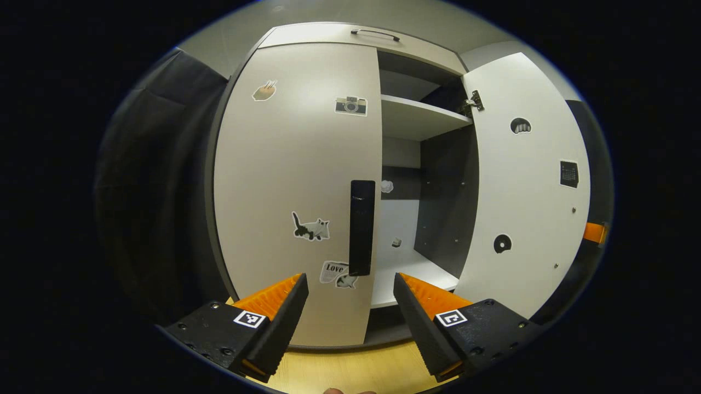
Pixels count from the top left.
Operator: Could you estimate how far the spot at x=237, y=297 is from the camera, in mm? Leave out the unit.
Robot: 234
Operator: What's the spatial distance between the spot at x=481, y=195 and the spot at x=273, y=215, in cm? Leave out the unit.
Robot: 39.8
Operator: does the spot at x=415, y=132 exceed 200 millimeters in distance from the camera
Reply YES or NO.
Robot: YES
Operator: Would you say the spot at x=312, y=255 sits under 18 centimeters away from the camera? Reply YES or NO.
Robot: NO
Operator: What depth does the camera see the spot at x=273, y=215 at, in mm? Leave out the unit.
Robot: 234
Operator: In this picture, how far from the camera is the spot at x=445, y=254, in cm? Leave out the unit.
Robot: 41.2
